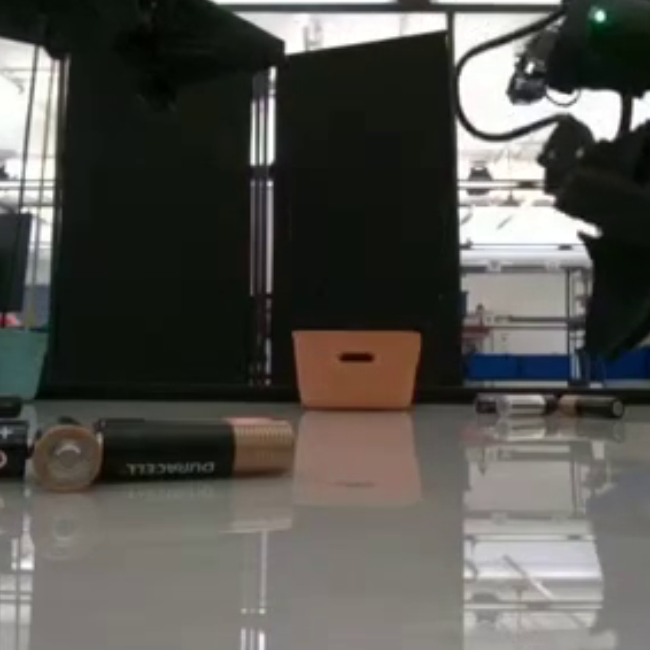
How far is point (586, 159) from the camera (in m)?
0.45
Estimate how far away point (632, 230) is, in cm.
37.8
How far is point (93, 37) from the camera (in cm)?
44.7
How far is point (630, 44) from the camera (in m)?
0.43
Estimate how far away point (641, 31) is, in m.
0.43
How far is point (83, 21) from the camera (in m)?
0.44
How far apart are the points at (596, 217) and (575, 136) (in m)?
0.09
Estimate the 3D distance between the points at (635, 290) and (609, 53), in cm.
14.0
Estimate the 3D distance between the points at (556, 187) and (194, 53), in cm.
23.9
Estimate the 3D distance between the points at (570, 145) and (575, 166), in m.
0.01
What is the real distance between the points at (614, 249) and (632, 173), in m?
0.06
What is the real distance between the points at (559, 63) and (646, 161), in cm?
8.1
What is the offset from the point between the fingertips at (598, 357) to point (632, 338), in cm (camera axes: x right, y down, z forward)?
2.4, -1.1, 0.5
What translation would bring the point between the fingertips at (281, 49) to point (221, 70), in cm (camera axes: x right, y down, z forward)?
-3.8, 1.2, 0.3
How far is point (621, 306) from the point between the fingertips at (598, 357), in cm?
4.8
